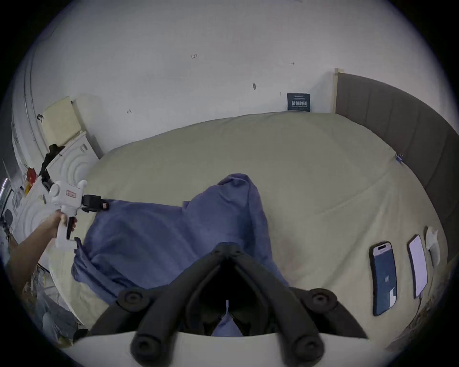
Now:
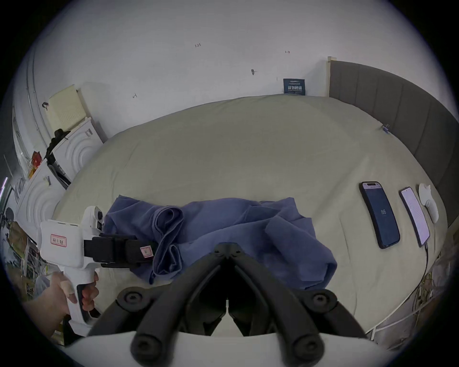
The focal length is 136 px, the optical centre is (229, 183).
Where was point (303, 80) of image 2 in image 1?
[308, 95]
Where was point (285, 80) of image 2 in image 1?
[289, 95]
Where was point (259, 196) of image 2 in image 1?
hidden
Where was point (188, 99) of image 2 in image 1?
[185, 116]
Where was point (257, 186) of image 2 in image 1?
hidden
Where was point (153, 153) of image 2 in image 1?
[144, 193]
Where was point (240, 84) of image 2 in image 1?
[241, 100]
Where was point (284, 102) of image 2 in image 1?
[289, 124]
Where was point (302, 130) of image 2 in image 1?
[313, 170]
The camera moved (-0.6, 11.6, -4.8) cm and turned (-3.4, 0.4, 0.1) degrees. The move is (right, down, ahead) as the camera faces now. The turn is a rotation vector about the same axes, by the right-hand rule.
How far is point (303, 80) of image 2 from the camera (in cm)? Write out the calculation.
Match in image 1: (308, 95)
Lens distortion: too large to triangulate
Depth by eye ≈ 73.2 cm
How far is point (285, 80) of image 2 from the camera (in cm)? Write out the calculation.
Match in image 1: (289, 95)
Lens distortion: too large to triangulate
Depth by eye ≈ 75.8 cm
